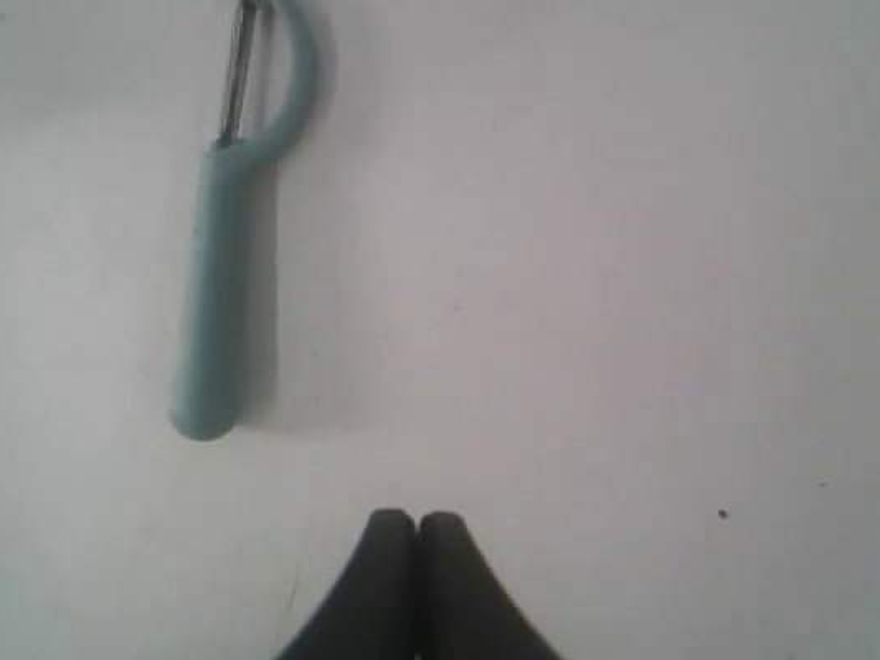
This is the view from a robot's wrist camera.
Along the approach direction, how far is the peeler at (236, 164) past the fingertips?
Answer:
183 mm or so.
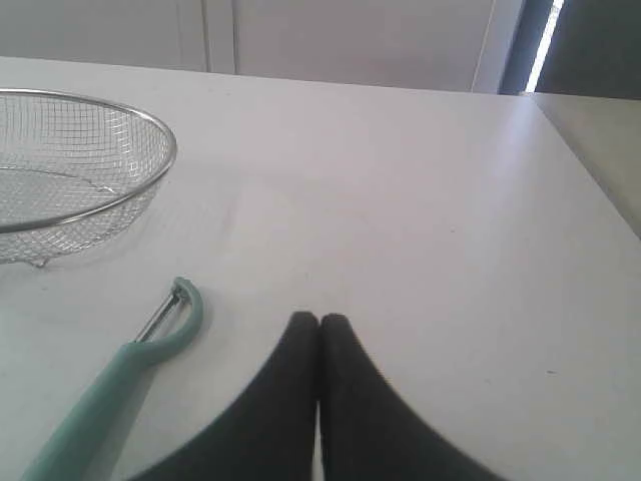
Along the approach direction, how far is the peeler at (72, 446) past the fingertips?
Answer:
86 mm or so.
